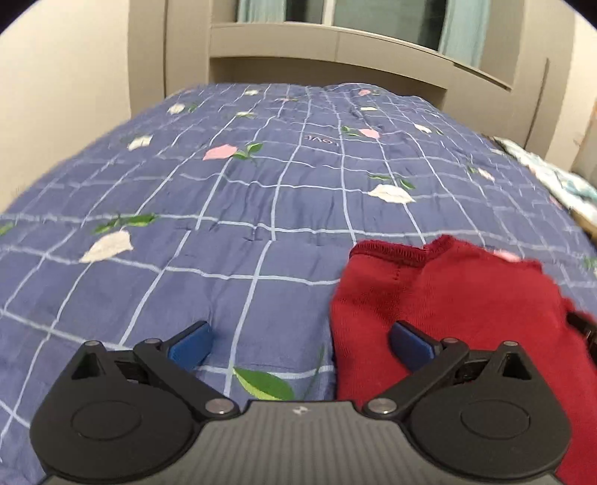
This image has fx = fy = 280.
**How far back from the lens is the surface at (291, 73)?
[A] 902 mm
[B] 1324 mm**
B

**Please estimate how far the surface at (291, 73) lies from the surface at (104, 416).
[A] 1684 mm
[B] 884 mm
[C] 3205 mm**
A

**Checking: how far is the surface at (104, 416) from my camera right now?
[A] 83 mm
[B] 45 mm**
B

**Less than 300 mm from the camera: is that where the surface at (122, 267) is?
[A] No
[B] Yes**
B

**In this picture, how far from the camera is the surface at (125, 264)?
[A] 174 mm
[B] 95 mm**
A

